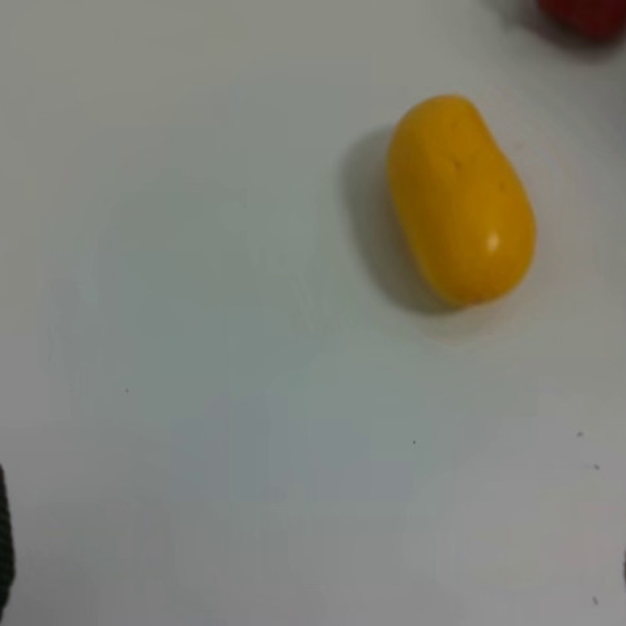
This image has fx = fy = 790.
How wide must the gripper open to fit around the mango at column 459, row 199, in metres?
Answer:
0.058
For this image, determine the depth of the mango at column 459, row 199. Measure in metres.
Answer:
0.359
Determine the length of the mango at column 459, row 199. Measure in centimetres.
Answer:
10.4
